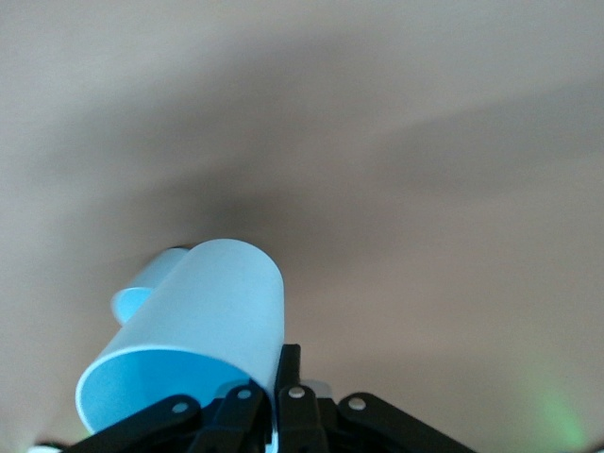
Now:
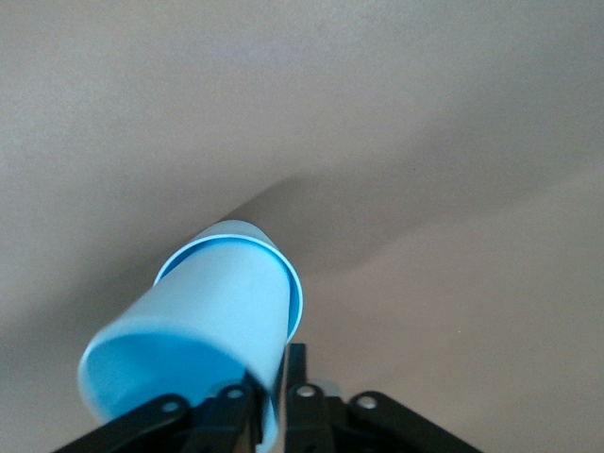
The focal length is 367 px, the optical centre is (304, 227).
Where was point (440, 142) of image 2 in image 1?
[323, 244]
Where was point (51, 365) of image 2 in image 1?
[72, 295]
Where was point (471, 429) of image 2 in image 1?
hidden
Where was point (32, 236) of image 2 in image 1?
[70, 227]
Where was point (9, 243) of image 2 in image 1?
[57, 227]
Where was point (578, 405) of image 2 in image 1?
hidden
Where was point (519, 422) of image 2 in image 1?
hidden
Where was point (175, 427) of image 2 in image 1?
on the gripper
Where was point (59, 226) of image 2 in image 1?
[86, 226]
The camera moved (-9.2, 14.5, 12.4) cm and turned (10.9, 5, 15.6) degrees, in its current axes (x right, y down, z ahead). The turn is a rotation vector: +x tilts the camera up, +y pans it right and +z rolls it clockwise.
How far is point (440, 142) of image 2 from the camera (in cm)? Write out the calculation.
Match in image 1: (323, 244)
Lens distortion: small
Without the rotation = (323, 244) rotated by (-10.9, -5, -15.6) degrees = (305, 313)
Disparity in y = 313 − 142 = 171 px
Pixels from centre = 313 − 227 = 86 px
Depth = (focal length × move down − pixels from centre × move ahead) ÷ disparity = (367 × 14.5 − 86 × 12.4) ÷ 171 = (5321.5 − 1066.4) ÷ 171 = 4255.1 ÷ 171 = 24.9 cm
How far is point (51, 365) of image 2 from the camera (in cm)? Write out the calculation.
Match in image 1: (72, 295)
Lens distortion: small
Without the rotation = (72, 295) rotated by (-10.9, -5, -15.6) degrees = (46, 452)
Disparity in y = 452 − 365 = 87 px
Pixels from centre = 452 − 227 = 225 px
Depth = (focal length × move down − pixels from centre × move ahead) ÷ disparity = (367 × 14.5 − 225 × 12.4) ÷ 87 = (5321.5 − 2790) ÷ 87 = 2531.5 ÷ 87 = 29.1 cm
